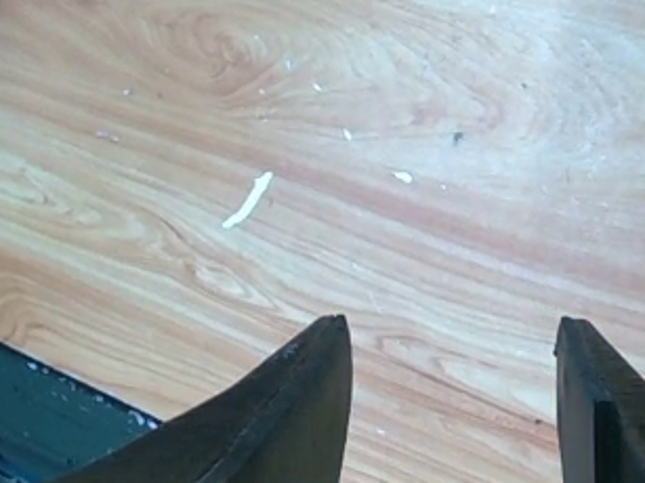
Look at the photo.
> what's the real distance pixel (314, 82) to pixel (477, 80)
Straight line: 6.6 cm.
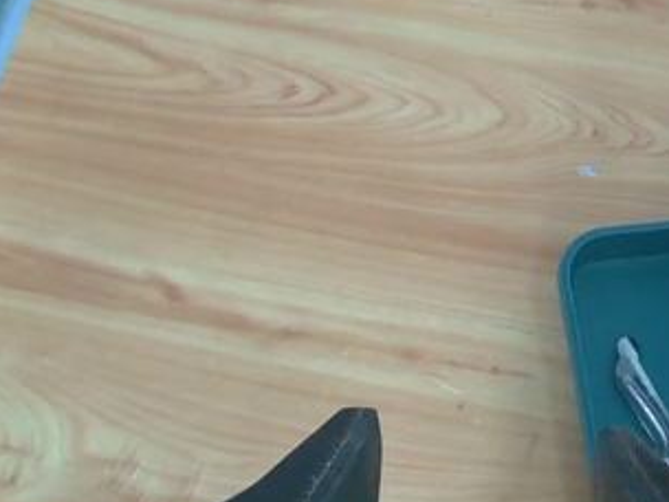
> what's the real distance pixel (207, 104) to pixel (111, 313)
Straight line: 11.2 cm.
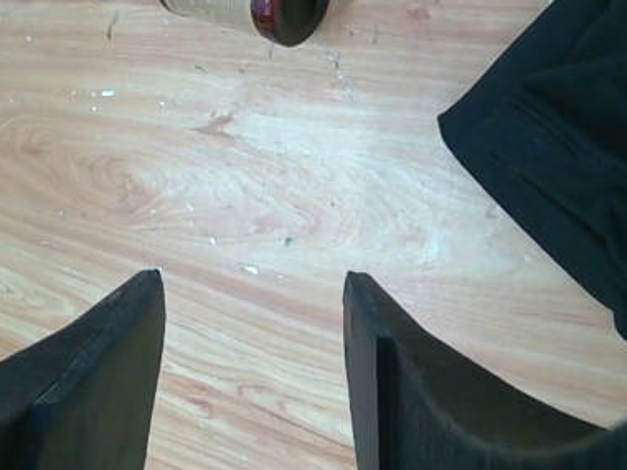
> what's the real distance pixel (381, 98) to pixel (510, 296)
Straight line: 9.5 cm.
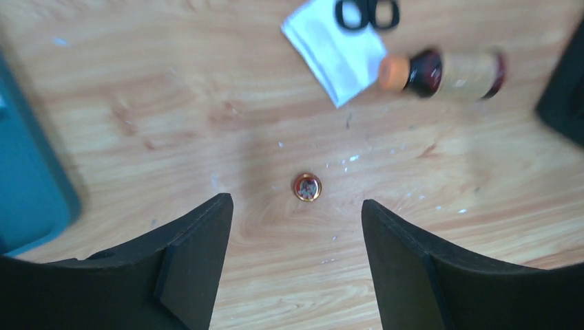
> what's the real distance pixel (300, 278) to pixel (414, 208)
Straight line: 13.0 cm.
